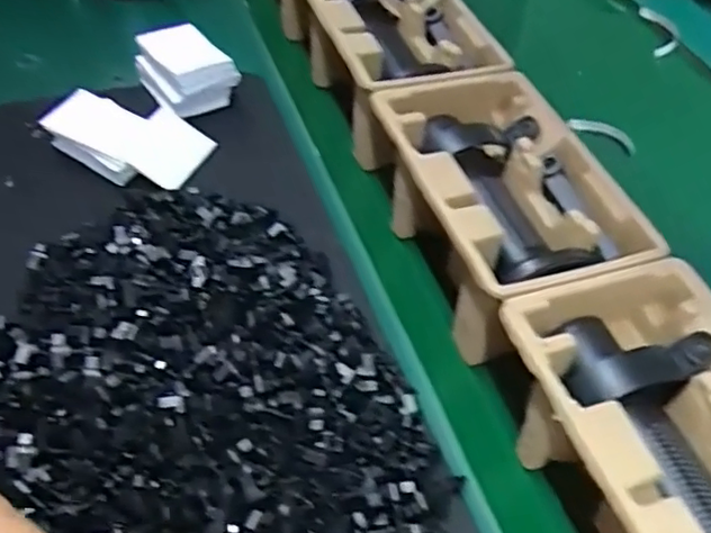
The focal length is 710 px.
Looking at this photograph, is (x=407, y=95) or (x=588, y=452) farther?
(x=407, y=95)

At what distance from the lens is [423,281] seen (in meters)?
0.618

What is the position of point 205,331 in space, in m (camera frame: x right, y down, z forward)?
(-0.105, 0.045, 0.498)

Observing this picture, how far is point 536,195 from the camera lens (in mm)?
571

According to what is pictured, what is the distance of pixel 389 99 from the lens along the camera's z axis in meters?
0.594

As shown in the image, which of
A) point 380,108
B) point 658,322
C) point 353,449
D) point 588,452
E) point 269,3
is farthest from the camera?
point 269,3

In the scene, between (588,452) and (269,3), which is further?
(269,3)

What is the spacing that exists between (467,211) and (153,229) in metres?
0.237

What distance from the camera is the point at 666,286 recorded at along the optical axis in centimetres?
49.2

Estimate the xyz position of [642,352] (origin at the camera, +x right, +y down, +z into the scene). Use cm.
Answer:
(18.1, 5.4, 44.8)

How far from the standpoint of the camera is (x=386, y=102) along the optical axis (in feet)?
1.942

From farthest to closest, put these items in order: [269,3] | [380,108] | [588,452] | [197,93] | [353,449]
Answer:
[269,3] → [197,93] → [380,108] → [353,449] → [588,452]

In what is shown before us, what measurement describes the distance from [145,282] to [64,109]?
24.9 centimetres

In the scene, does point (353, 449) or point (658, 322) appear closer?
point (353, 449)

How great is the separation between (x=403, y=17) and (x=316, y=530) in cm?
52.2

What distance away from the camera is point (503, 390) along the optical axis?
1.813 ft

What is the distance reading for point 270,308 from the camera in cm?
50.6

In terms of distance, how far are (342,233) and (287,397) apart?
0.201 meters

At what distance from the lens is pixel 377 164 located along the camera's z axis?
2.277 feet

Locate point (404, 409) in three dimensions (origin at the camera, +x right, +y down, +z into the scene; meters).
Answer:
(0.034, 0.099, 0.491)

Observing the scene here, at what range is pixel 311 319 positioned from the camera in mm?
514

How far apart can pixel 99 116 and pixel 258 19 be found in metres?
0.247

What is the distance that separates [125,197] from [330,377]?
0.247m
